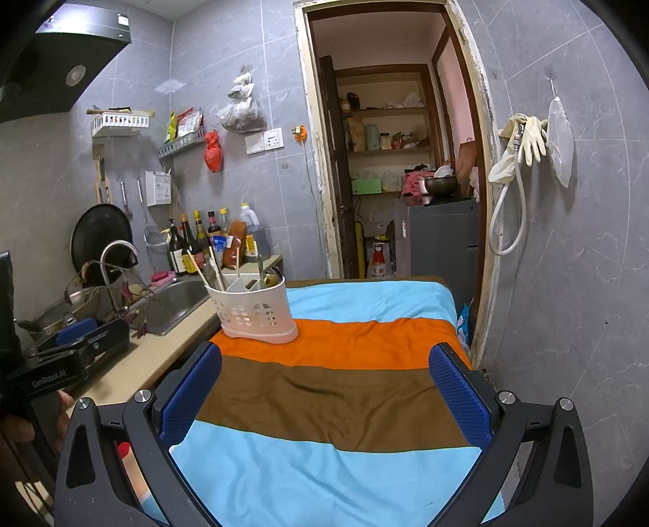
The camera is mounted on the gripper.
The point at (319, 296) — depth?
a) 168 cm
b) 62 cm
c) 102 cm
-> b
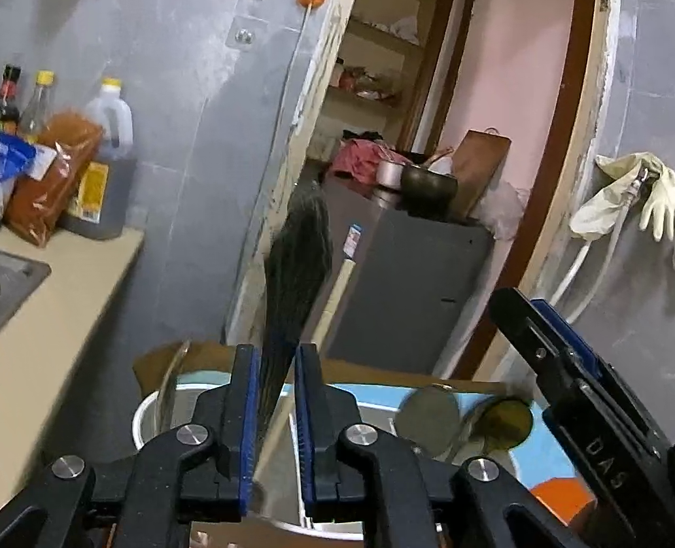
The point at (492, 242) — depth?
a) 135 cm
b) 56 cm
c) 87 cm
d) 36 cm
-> a
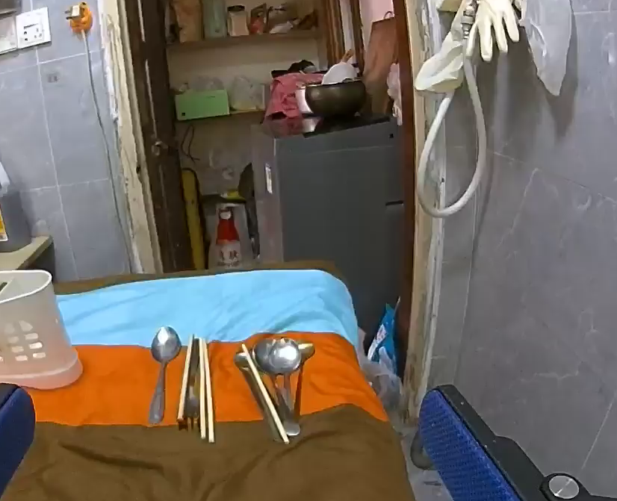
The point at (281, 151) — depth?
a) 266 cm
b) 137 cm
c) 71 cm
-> b
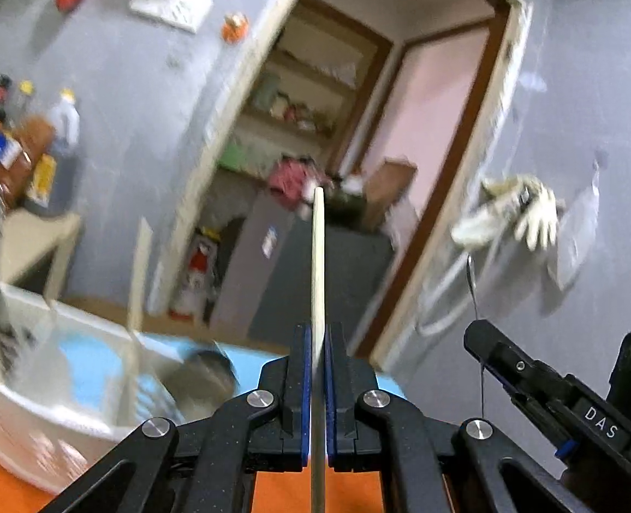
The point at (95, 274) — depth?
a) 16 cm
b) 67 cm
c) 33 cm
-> b
